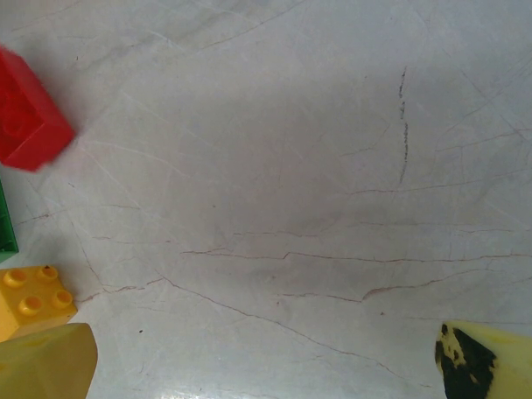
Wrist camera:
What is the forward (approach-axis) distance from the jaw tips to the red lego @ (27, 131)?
About 10 cm
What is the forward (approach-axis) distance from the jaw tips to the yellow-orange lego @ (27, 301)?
About 5 cm
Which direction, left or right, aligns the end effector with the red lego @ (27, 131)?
Left
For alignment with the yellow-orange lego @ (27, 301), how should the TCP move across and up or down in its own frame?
Left by 11 cm; down by 3 cm
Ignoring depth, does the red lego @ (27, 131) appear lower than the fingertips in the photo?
No
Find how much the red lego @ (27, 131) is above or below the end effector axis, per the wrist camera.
Up by 3 cm
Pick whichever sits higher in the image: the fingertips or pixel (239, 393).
The fingertips
